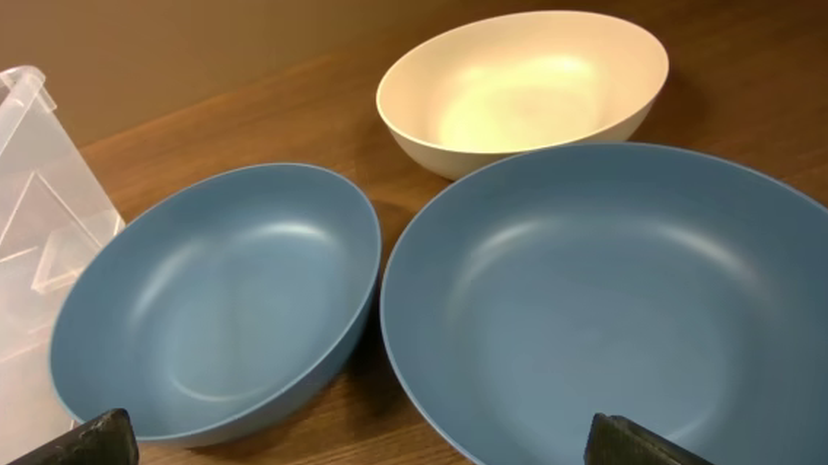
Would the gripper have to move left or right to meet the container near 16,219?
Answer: Left.
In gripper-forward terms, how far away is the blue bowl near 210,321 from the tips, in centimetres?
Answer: 19.4cm.
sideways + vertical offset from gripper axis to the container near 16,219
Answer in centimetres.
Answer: 21.3cm to the left, then 2.2cm down.
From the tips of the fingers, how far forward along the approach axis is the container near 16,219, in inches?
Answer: 7.5in.
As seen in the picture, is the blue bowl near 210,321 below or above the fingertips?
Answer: Above.
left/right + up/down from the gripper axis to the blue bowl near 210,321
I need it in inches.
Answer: 4.3in to the left, then 3.7in down.
